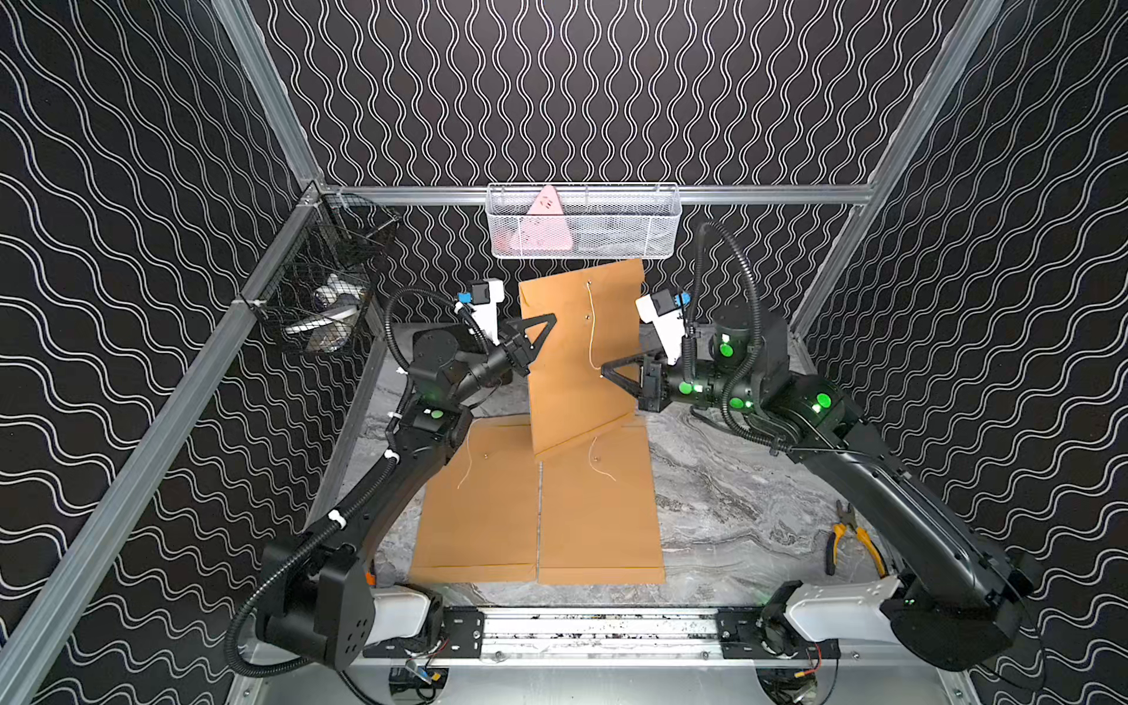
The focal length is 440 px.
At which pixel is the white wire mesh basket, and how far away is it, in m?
(647, 221), 0.863 m
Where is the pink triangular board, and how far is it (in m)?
(544, 227), 0.880 m
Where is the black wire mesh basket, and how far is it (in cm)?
(315, 296), 85.2 cm
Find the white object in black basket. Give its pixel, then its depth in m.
(336, 302), 0.884 m
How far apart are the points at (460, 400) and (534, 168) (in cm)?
57.1
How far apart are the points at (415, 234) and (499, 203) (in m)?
0.248
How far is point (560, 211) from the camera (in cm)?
90.4
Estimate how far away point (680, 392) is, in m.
0.523
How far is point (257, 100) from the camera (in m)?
0.787
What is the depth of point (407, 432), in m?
0.564
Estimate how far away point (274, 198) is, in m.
0.827
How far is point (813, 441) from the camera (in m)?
0.425
